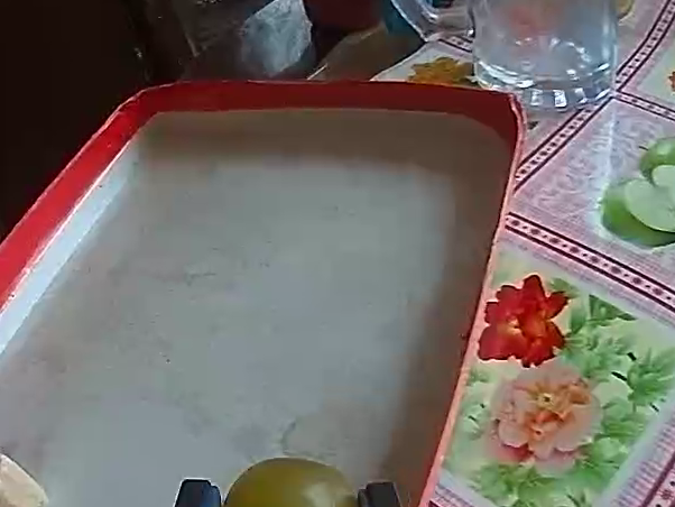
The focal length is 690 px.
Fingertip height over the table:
7cm
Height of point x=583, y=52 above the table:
3cm
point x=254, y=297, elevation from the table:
0cm
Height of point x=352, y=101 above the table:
2cm
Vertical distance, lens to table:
19cm
